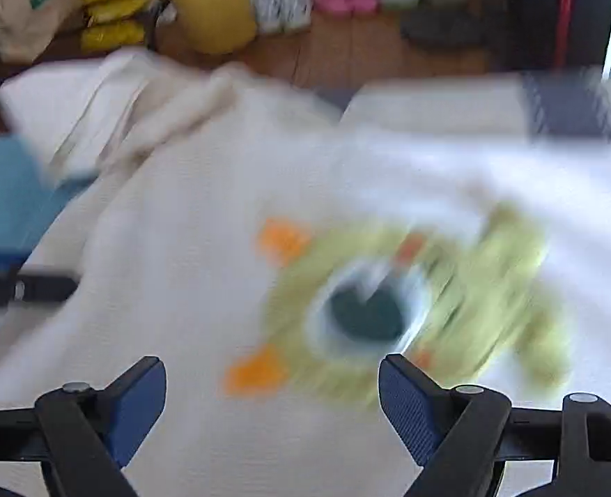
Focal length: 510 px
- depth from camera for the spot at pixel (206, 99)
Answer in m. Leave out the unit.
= 0.314
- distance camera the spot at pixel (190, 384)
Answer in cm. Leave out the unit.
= 20.7
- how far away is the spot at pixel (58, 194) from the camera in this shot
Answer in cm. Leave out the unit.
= 34.6
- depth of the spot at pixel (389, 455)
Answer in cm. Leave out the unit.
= 17.6
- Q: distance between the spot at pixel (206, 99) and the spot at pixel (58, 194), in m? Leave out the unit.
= 0.132
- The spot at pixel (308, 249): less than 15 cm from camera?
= no
